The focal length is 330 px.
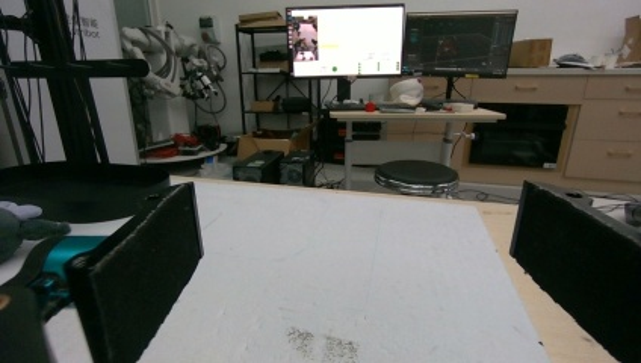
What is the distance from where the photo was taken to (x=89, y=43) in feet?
6.089

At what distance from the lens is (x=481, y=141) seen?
2.506m

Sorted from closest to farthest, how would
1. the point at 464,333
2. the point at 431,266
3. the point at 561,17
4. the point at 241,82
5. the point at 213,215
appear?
the point at 464,333, the point at 431,266, the point at 213,215, the point at 561,17, the point at 241,82

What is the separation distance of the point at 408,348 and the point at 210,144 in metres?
3.139

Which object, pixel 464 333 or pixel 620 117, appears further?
pixel 620 117

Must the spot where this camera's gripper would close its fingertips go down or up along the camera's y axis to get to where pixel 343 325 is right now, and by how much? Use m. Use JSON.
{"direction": "down", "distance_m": 0.100}

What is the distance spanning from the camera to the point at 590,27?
7.995ft

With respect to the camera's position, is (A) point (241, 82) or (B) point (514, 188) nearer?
(B) point (514, 188)

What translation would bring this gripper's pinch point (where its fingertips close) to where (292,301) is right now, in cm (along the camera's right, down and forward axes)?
(-3.2, 9.1, 15.4)

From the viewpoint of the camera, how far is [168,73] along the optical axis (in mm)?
2789

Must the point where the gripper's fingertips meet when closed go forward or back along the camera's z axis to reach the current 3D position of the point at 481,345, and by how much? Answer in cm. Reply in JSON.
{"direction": "forward", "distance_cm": 10.9}

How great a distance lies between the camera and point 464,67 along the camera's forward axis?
5.666 feet

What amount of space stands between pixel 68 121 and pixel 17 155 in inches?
27.63

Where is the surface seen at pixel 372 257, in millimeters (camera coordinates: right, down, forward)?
(52, 77, 330)

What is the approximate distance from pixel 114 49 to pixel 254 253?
7.501ft

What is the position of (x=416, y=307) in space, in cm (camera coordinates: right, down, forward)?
(7.6, 10.0, 25.9)

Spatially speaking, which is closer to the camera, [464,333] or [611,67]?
[464,333]

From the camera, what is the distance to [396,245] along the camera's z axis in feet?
1.155

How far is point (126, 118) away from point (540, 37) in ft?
10.184

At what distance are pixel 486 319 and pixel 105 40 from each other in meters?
2.432

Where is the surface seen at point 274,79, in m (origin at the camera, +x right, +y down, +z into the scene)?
(-0.477, -1.049, 3.397)

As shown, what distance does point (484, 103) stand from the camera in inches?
93.79

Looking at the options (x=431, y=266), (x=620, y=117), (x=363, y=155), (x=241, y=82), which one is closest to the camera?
(x=431, y=266)

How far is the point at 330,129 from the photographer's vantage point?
295.9cm

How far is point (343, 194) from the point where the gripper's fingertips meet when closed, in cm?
39.3

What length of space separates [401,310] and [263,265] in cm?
13.4

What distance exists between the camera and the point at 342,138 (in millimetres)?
2967
